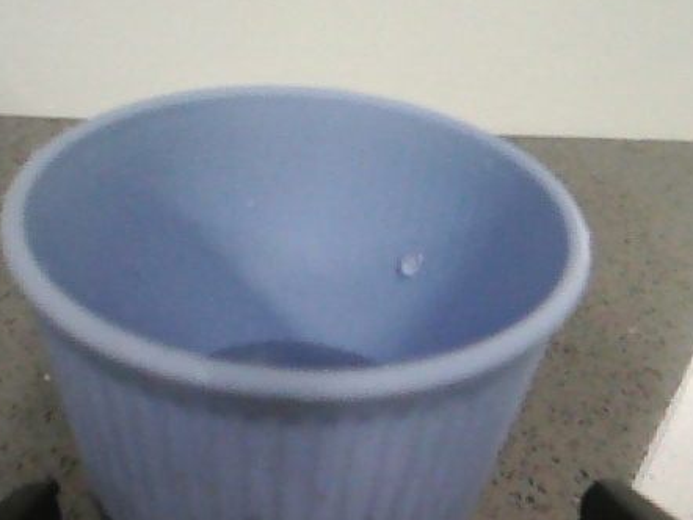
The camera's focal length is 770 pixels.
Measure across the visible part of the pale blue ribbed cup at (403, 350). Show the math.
Actual size ≈ 7.5 cm
Edge pixels: (88, 469), (585, 282)
Size in pixels = √((585 - 88)² + (469 - 282)²) = 531 px
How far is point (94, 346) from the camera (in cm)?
8.7
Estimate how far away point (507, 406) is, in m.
0.101
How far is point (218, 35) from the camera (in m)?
0.364
